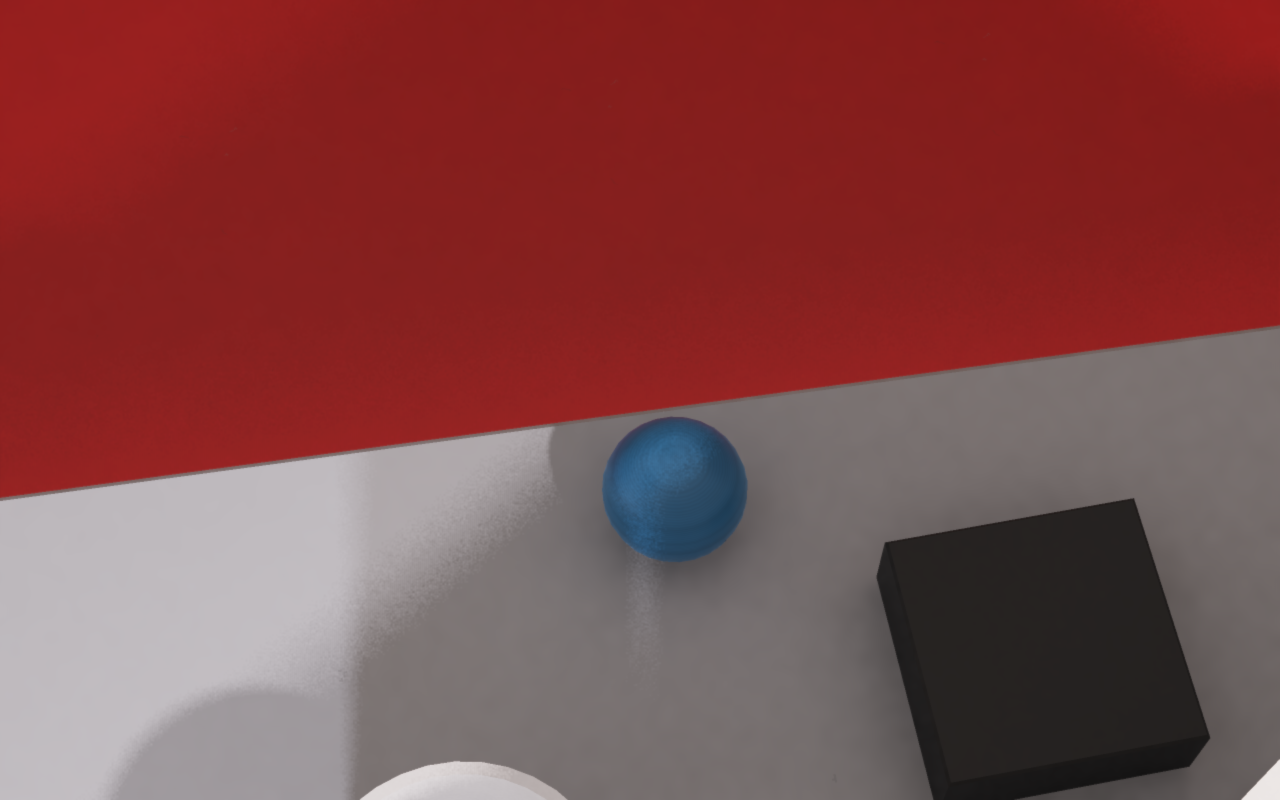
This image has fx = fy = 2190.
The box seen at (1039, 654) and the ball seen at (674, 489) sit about 10.4 centimeters from each other.
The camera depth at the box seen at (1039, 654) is 57.1 centimeters.
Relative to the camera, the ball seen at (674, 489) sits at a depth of 57.9 centimeters.
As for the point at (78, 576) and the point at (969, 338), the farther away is the point at (969, 338).
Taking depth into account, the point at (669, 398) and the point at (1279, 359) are 71.0 centimeters apart.
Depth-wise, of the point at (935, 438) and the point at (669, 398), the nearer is the point at (935, 438).
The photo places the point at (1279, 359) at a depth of 63.9 centimeters.
